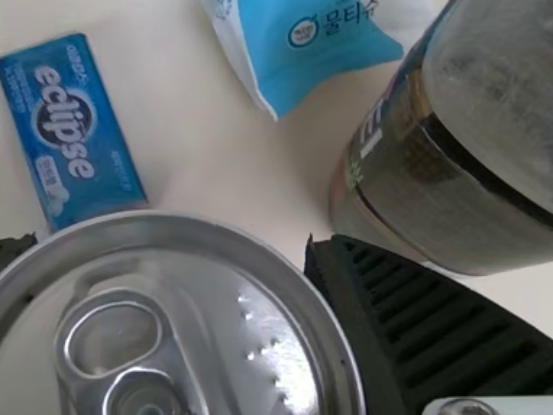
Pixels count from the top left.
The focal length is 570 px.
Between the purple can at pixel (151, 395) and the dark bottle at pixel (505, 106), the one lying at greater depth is the dark bottle.
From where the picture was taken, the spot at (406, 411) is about 7 cm away.
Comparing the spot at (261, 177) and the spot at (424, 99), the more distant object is the spot at (261, 177).
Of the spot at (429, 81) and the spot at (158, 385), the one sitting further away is the spot at (429, 81).
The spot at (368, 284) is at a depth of 10 cm.
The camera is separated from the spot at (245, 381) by 8 cm.
